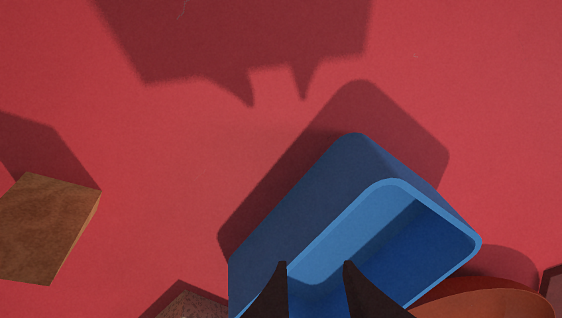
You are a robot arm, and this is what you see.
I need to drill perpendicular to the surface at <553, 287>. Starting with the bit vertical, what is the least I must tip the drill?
0°
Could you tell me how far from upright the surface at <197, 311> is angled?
0°
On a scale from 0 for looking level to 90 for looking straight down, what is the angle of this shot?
58°
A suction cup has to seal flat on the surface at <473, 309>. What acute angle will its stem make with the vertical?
0°
